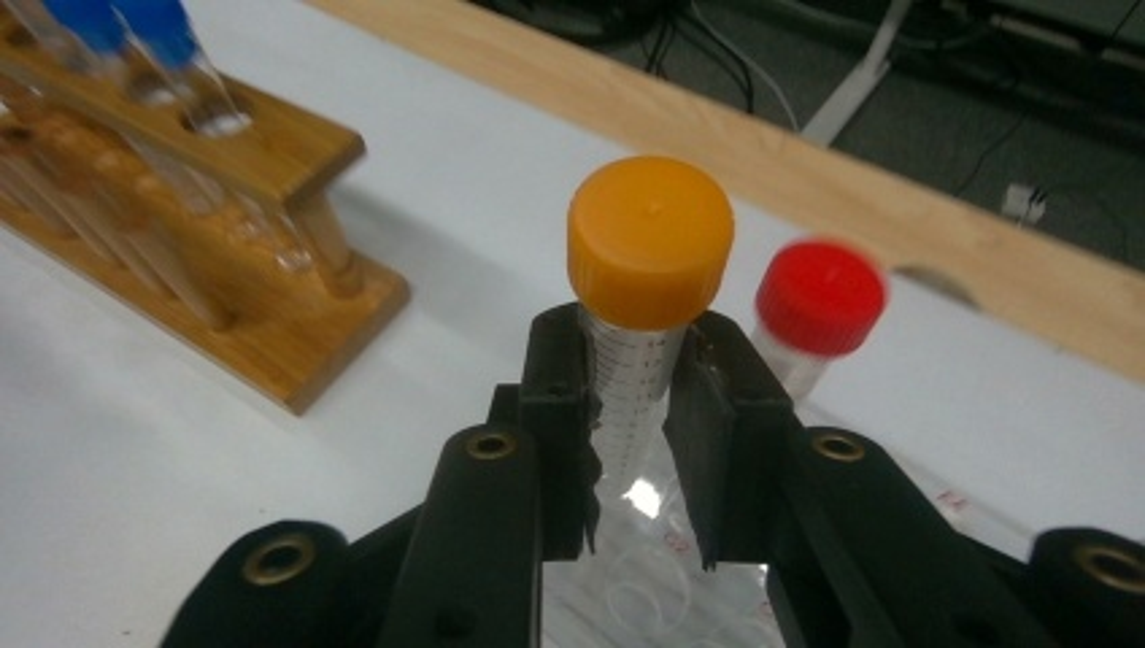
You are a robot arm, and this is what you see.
**Could you estimate the x, y, z coordinates of the orange-capped tube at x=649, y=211 relative to the camera? I'd like them in inches, and the axes are x right, y up, z forward.**
(0.3, 0.4, 2.3)

